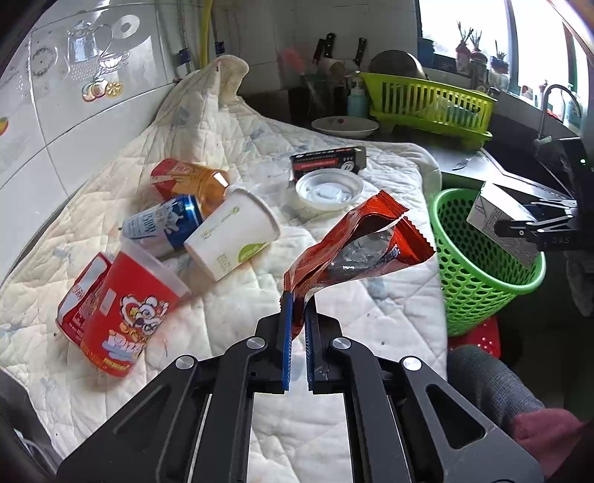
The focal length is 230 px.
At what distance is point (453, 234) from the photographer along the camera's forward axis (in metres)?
0.453

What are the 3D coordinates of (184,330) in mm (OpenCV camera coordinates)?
(-111, 87, 189)

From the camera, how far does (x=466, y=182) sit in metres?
0.389

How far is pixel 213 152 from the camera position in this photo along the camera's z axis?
421 mm

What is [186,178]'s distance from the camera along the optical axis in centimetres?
29.8

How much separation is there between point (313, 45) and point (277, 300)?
36.87 inches

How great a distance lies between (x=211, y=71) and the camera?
0.353 m

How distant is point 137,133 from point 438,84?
72.4cm

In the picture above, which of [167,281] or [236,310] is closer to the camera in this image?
[167,281]

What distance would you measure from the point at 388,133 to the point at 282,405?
0.661 m

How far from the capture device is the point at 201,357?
0.169 metres

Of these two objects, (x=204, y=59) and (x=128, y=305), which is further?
(x=204, y=59)

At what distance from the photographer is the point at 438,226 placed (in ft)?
1.042

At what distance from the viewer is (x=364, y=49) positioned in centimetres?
61.2

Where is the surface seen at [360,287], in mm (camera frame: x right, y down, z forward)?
(59, 46, 212)

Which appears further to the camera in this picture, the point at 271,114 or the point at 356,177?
the point at 271,114

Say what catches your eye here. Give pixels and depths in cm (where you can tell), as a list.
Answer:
- blue can [163, 227]: 23.8 cm
- red cup [126, 316]: 14.0 cm
- dark box [329, 160]: 34.7 cm
- white paper cup [234, 234]: 21.1 cm
- bowl [345, 126]
- orange bottle [189, 180]: 29.6 cm

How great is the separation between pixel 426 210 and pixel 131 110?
1.879 feet
